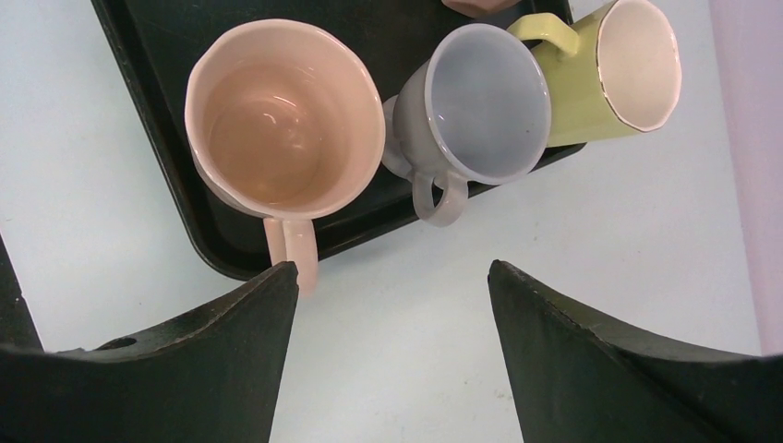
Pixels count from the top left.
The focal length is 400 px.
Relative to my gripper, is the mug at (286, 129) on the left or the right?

Left

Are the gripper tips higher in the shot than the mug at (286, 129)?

No

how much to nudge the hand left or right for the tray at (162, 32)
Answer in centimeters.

Left 13.4 cm

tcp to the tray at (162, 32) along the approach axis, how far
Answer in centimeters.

Approximately 14.7 cm

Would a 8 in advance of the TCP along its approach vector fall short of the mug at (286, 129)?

No

